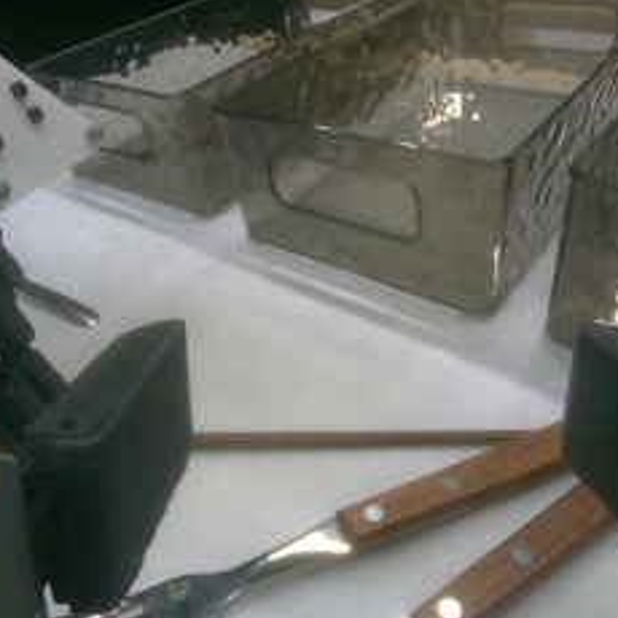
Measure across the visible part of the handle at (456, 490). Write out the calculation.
Physical span ≈ 1.3 cm
Opposite edges: (447, 468), (464, 508)
Span in the image = √((464 − 447)² + (508 − 468)²) = 43 px
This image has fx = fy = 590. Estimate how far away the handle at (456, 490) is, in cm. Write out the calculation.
Depth = focal length × physical span ÷ span in the image = 590 × 1.3 ÷ 43 = 17.8 cm
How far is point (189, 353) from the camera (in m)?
0.269
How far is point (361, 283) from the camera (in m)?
0.290
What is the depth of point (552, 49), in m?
0.421
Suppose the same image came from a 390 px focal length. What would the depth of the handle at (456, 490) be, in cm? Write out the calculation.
Depth = focal length × physical span ÷ span in the image = 390 × 1.3 ÷ 43 = 11.8 cm
